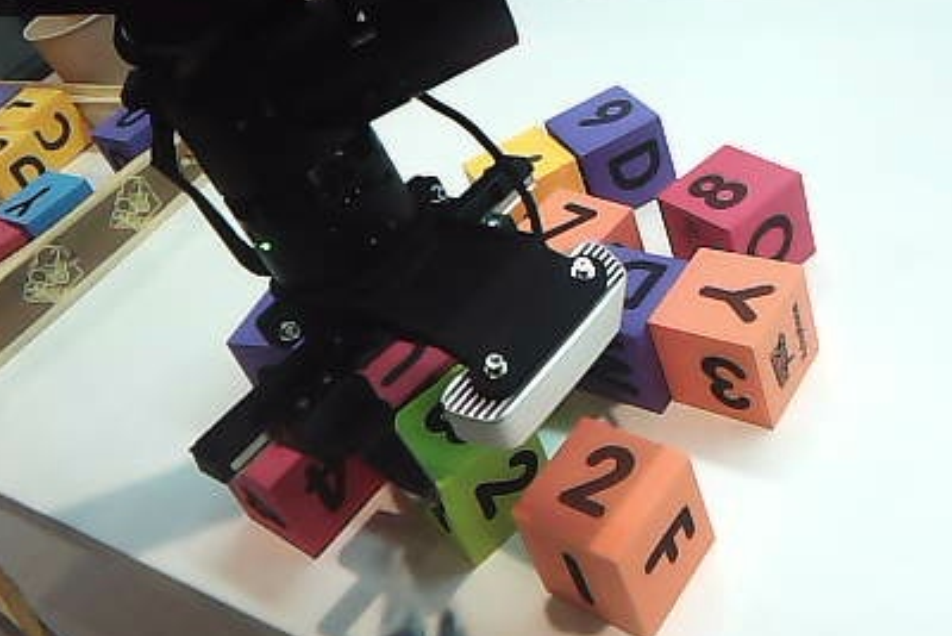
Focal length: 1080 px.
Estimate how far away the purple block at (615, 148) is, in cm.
60.4
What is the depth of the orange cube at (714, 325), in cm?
48.7
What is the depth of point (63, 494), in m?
0.566
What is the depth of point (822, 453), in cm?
44.6
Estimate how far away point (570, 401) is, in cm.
51.2
